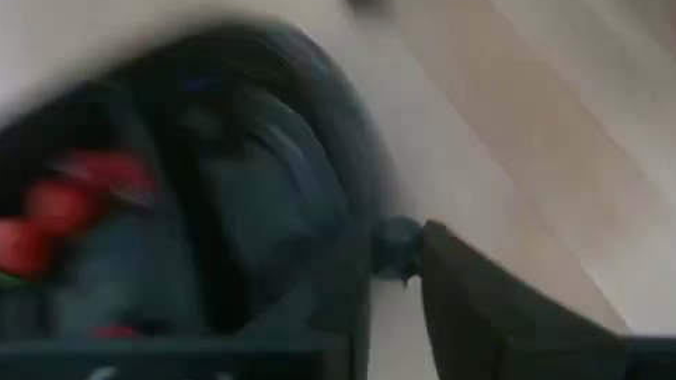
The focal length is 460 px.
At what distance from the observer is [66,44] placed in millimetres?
286

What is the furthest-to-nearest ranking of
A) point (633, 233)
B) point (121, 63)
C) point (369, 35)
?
1. point (369, 35)
2. point (121, 63)
3. point (633, 233)

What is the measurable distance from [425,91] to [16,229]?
0.710 ft

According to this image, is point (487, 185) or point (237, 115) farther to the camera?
point (237, 115)

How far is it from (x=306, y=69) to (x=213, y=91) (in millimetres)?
55

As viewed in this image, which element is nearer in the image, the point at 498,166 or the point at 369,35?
the point at 498,166

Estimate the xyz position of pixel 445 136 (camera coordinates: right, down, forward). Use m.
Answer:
(0.052, -0.026, 0.218)

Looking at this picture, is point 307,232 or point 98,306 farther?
point 98,306

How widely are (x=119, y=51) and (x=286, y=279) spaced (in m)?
0.175

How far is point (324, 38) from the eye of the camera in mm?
244

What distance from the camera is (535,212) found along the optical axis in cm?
20.1

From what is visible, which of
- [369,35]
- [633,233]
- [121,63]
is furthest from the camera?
[369,35]

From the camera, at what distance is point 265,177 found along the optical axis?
22.8 cm

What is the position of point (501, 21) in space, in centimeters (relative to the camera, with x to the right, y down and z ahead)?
(8.2, -8.4, 22.2)

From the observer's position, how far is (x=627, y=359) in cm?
3.4

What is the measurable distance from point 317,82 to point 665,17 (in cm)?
16.6

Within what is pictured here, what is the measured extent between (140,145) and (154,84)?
0.030m

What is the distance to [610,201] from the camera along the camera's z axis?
19.4 centimetres

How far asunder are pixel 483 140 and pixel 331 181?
0.074 meters

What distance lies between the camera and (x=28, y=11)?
0.299 m

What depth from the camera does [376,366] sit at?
20.4 centimetres

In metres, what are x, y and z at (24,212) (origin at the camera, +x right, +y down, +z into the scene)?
(-0.166, 0.012, 0.247)

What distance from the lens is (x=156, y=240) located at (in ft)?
0.778
